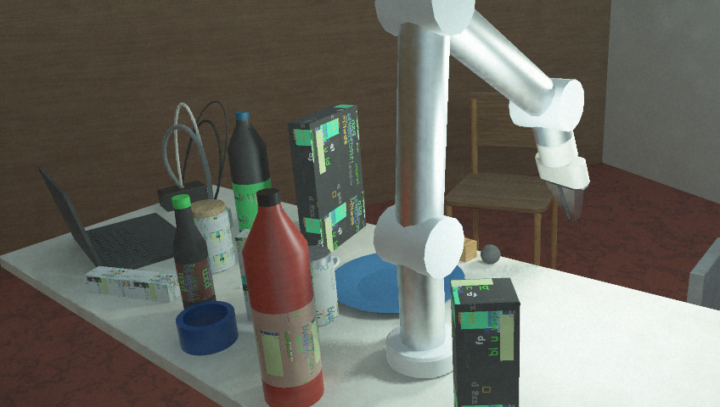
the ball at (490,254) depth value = 1.23 m
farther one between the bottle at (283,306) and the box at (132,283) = the box
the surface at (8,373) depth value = 2.46 m
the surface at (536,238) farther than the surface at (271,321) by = 1.71 m
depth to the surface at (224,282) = 1.26 m
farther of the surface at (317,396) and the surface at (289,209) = the surface at (289,209)
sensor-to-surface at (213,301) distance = 1.09 m
